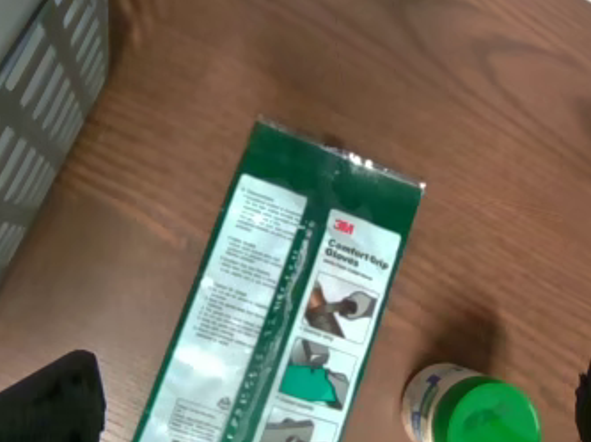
- Give the straight-line distance between the green packet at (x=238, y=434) and the tool tip. (Unit: centimeters)
- 32.7 cm
- Give the straight-line distance between the small green-lidded jar and the tool tip. (Unit: centimeters)
- 30.0 cm
- What depth would a depth sensor at the camera report for the grey basket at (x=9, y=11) (centimeters)?
- 14.4 cm
- Tell me whether the hand should shift up or down, as the wrist camera sees it, to point at the grey basket.
- up
- Should the end effector go left or right so it's aligned with the grey basket?
- left
